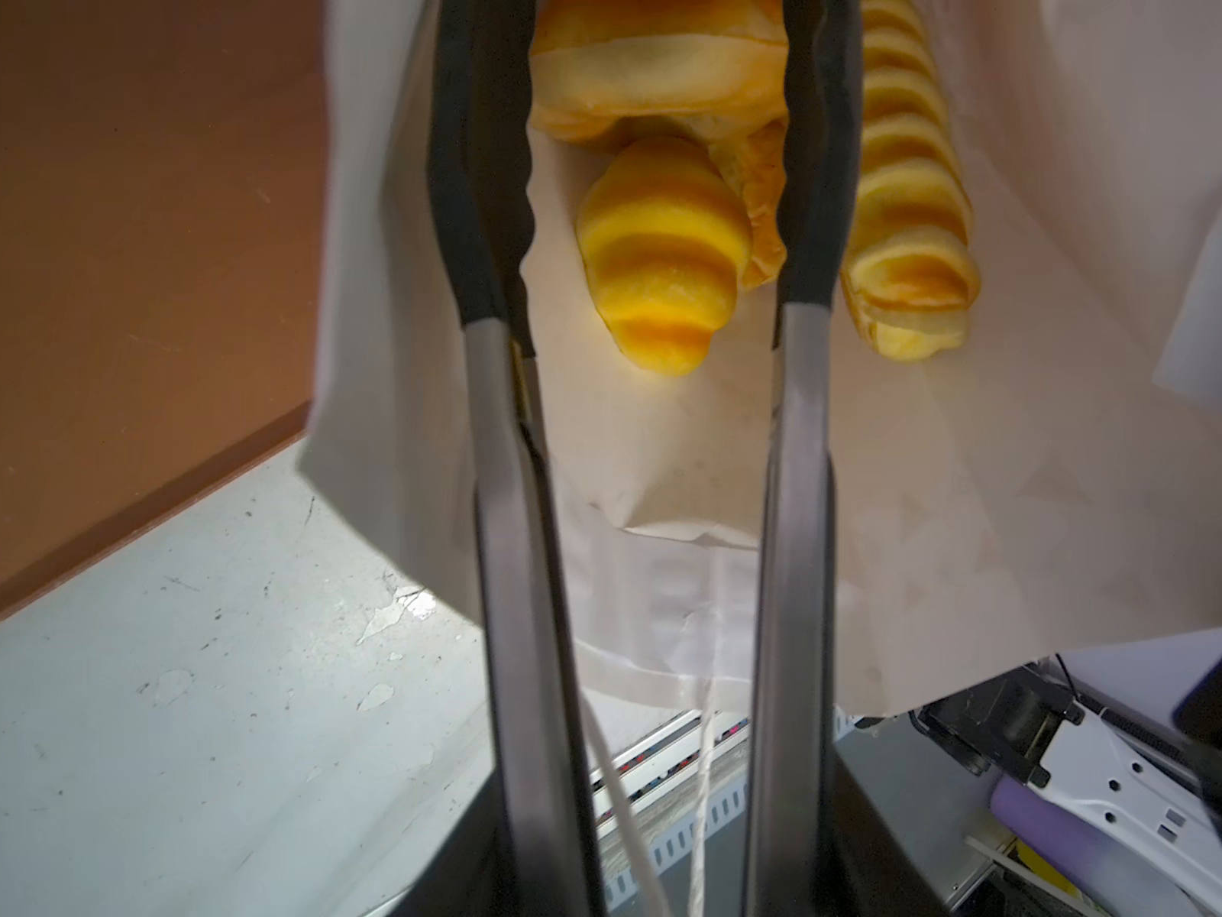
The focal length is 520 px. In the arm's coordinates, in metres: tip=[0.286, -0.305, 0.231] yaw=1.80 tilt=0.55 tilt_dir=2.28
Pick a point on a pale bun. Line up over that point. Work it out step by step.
Pale bun: at (650, 71)
Where the gripper would land: (475, 471)
Gap right in the image ≈ 0.040 m
Gap up in the image ≈ 0.140 m
Image right, in the arm's axes = (cos(yaw), sin(yaw)) = (cos(1.80), sin(1.80)) = (-0.227, 0.974)
Image up, in the arm's axes = (-sin(yaw), cos(yaw)) = (-0.974, -0.227)
Move = gap right × image right + gap up × image up = 0.040 × (-0.227, 0.974) + 0.140 × (-0.974, -0.227) = (-0.145, 0.007) m
New position = tip + move = (0.286, -0.305) + (-0.145, 0.007) = (0.141, -0.298) m
Length of the move = √((-0.145)² + 0.007²) = 0.145 m
Lined up before moving (within 0.02 m)? 0.145 ≥ 0.02, so no
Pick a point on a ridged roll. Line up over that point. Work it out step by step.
Ridged roll: at (913, 199)
Where the gripper would land: (475, 471)
Gap right in the image ≈ 0.120 m
Gap up in the image ≈ 0.109 m
Image right, in the arm's axes = (cos(yaw), sin(yaw)) = (cos(1.80), sin(1.80)) = (-0.227, 0.974)
Image up, in the arm's axes = (-sin(yaw), cos(yaw)) = (-0.974, -0.227)
Move = gap right × image right + gap up × image up = 0.120 × (-0.227, 0.974) + 0.109 × (-0.974, -0.227) = (-0.133, 0.092) m
New position = tip + move = (0.286, -0.305) + (-0.133, 0.092) = (0.153, -0.213) m
Length of the move = √((-0.133)² + 0.092²) = 0.162 m
Lined up before moving (within 0.02 m)? 0.162 ≥ 0.02, so no
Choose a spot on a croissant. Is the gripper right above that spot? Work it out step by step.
Croissant: at (667, 254)
Where the gripper would land: (475, 471)
Gap right in the image ≈ 0.051 m
Gap up in the image ≈ 0.093 m
Image right, in the arm's axes = (cos(yaw), sin(yaw)) = (cos(1.80), sin(1.80)) = (-0.227, 0.974)
Image up, in the arm's axes = (-sin(yaw), cos(yaw)) = (-0.974, -0.227)
Move = gap right × image right + gap up × image up = 0.051 × (-0.227, 0.974) + 0.093 × (-0.974, -0.227) = (-0.102, 0.029) m
New position = tip + move = (0.286, -0.305) + (-0.102, 0.029) = (0.184, -0.276) m
Length of the move = √((-0.102)² + 0.029²) = 0.106 m
Lined up (within 0.02 m)? 0.106 ≥ 0.02, so no
